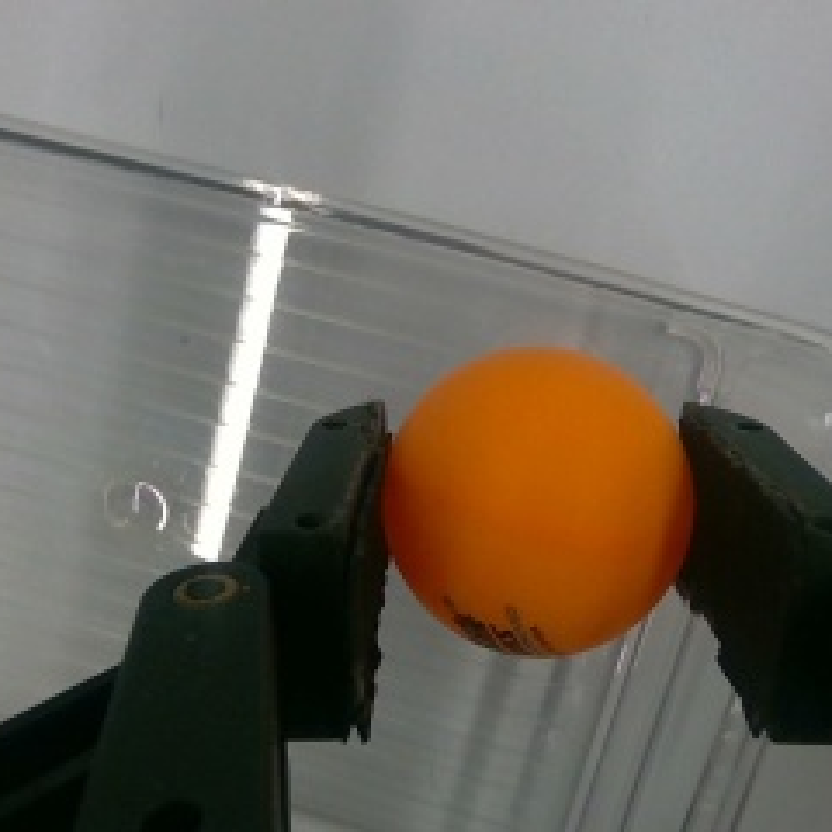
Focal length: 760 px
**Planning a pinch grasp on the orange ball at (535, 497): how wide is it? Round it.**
3 centimeters

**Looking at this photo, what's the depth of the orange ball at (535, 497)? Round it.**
8 centimeters

